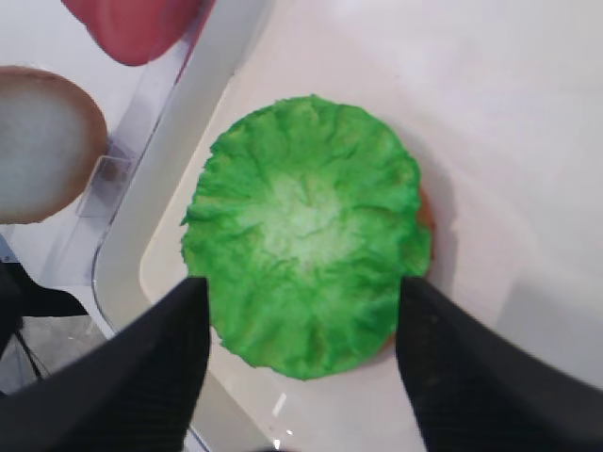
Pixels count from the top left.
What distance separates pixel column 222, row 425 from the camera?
Close to 223 millimetres.

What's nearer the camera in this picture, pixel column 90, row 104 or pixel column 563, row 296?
Pixel column 563, row 296 is nearer the lens.

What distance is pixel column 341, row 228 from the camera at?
I'd say 168 millimetres.

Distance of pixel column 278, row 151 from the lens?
About 178 millimetres from the camera.

